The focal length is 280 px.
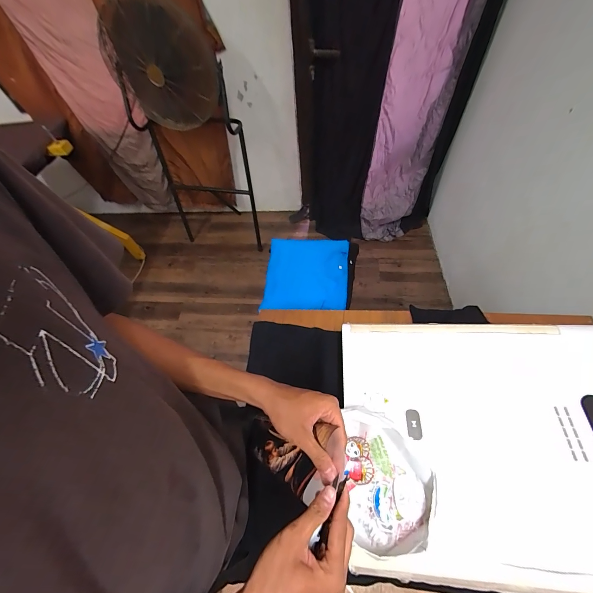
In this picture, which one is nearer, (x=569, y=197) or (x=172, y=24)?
(x=172, y=24)

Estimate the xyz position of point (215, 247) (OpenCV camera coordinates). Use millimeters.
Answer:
(-590, -357, 2049)

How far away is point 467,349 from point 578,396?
18.4 cm

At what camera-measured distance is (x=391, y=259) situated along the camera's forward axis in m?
1.917

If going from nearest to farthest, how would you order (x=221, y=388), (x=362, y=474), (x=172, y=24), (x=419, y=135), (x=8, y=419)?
(x=8, y=419)
(x=221, y=388)
(x=362, y=474)
(x=172, y=24)
(x=419, y=135)

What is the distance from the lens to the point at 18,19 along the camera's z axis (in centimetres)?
120.0

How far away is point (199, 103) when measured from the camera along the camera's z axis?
1281 millimetres

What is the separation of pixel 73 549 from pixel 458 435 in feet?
1.736

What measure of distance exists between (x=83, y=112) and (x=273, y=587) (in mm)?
2091

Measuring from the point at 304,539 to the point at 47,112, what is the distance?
90.59 inches

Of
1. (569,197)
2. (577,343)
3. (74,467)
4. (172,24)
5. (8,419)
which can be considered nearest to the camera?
(8,419)

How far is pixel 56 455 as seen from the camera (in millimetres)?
178

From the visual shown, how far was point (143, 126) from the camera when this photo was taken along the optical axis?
153.7 centimetres

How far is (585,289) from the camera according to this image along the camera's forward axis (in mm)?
1622

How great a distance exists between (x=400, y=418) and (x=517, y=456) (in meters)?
0.188

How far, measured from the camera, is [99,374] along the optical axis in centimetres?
21.2

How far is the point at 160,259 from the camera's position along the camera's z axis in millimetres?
2072

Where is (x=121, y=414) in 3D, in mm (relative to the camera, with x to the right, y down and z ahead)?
(-141, 95, 226)

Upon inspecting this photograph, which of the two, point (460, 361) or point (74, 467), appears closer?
point (74, 467)

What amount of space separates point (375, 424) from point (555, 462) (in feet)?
0.950

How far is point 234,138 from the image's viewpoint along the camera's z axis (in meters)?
1.571

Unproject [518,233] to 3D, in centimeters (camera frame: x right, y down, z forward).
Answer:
(134.0, -38.1, 169.7)

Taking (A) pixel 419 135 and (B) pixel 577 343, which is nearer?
(B) pixel 577 343
